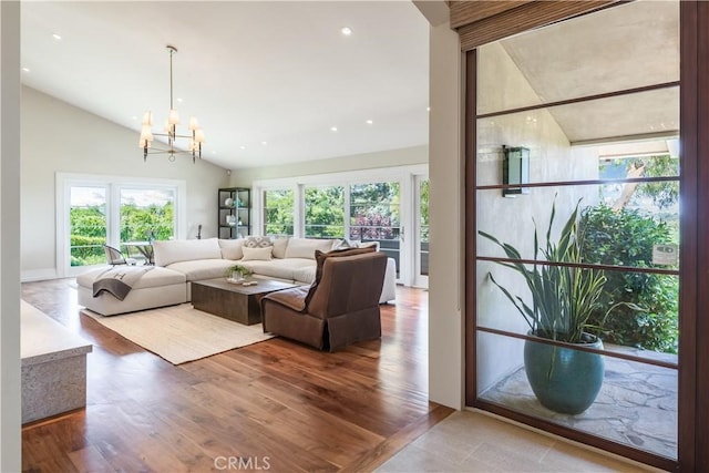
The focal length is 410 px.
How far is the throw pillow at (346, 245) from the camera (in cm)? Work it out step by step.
Edge pixels: (333, 245), (361, 242)
Physical size ≈ 41.8 cm
Apparent size = √((361 - 333)² + (245 - 242)²) = 28 px
Depth = focal length · physical size / apparent size = 410 · 41.8 / 28 = 612.1 cm
